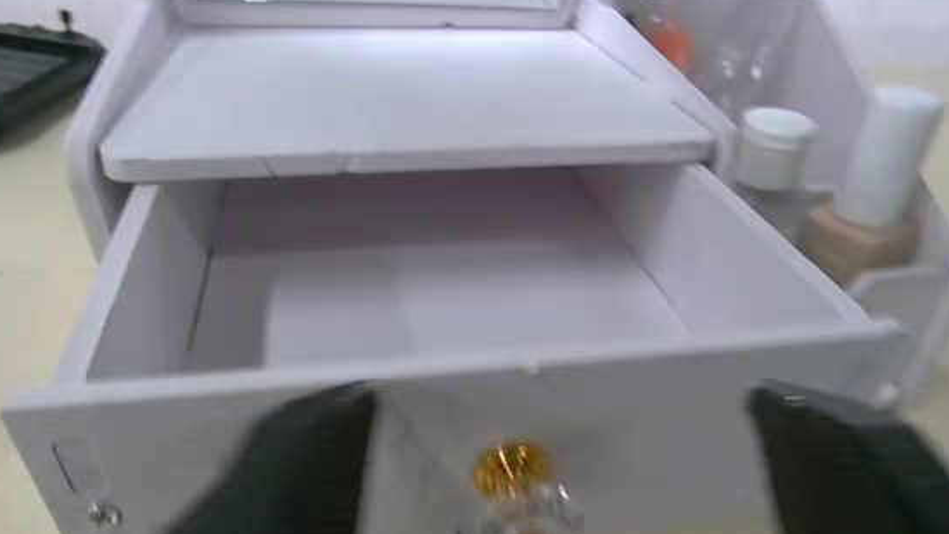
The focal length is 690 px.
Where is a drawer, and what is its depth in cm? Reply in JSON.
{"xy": [595, 311], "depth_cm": 20.9}
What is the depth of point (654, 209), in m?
0.220
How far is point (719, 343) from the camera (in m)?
0.112
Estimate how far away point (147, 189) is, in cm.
16.7
